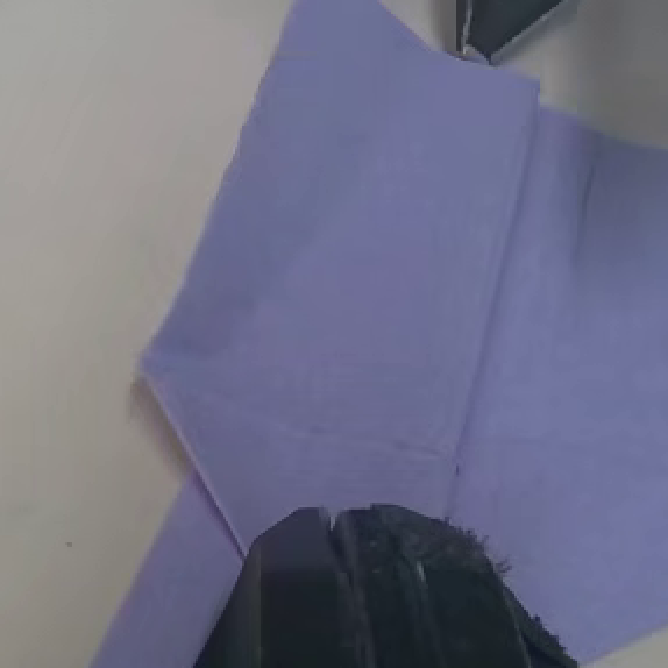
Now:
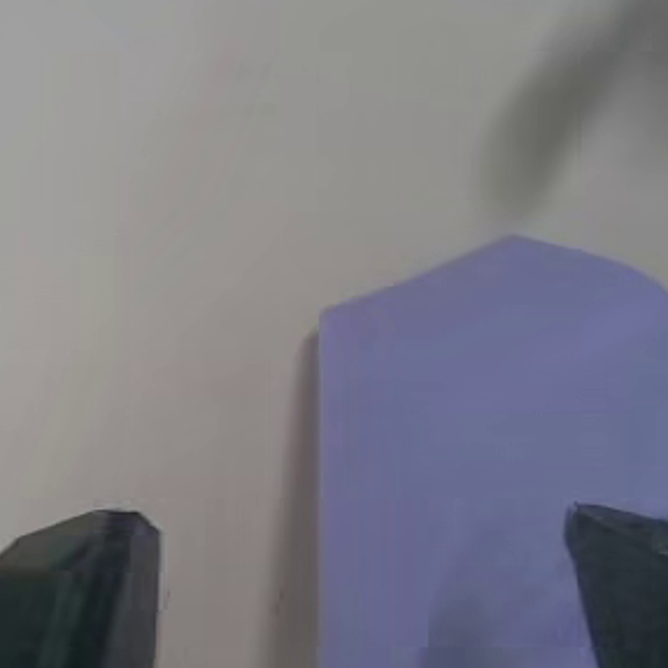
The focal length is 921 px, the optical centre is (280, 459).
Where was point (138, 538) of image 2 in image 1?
on the gripper
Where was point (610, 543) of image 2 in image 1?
on the gripper
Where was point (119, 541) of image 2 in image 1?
on the gripper
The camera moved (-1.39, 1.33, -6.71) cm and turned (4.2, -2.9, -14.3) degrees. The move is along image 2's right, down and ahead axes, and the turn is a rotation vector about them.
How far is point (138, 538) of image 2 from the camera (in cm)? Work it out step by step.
In image 1: it moves with the camera, so can't triangulate
Depth by eye: about 8.7 cm
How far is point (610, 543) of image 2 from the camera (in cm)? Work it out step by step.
In image 1: it moves with the camera, so can't triangulate
Depth by eye: about 9.0 cm
